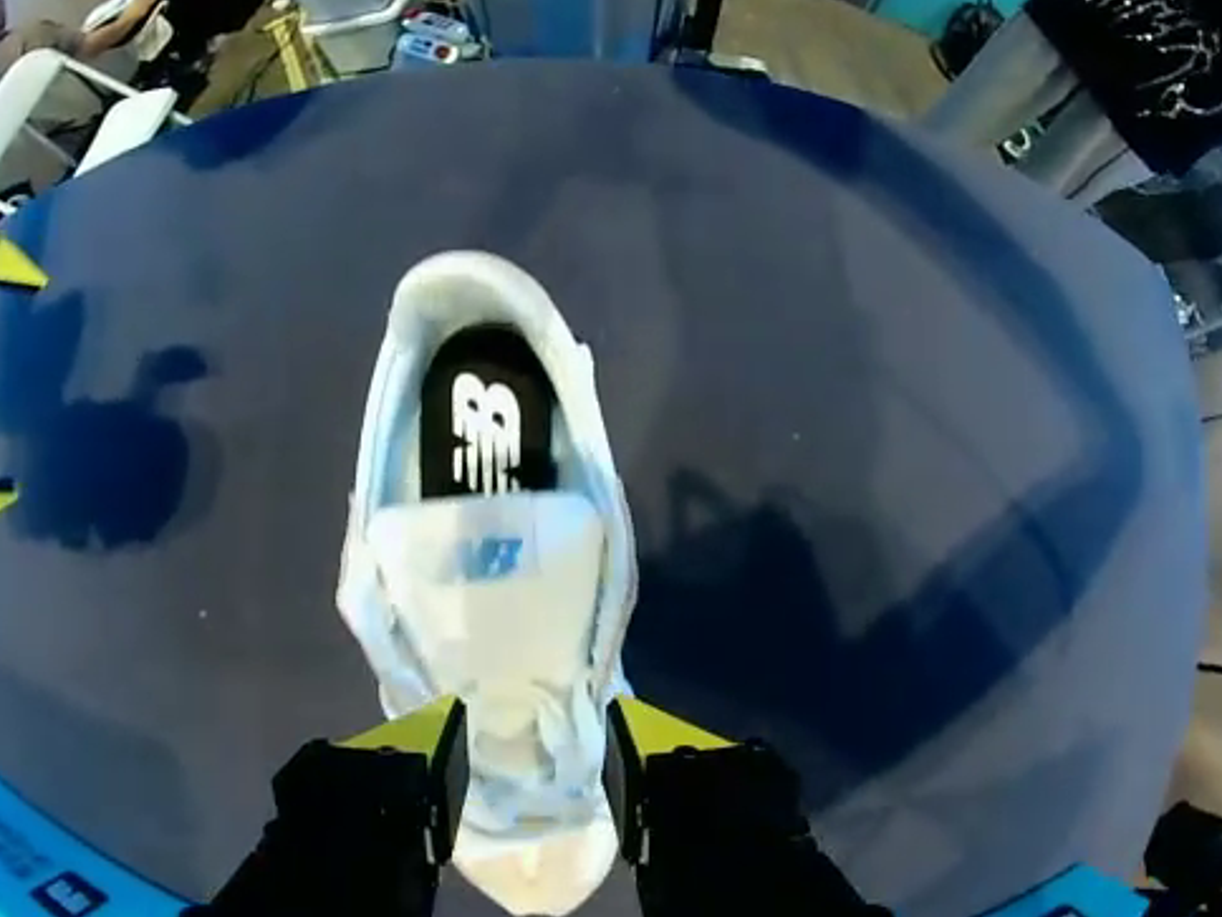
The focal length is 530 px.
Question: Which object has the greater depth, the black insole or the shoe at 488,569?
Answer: the black insole

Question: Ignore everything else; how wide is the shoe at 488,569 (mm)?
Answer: 100mm

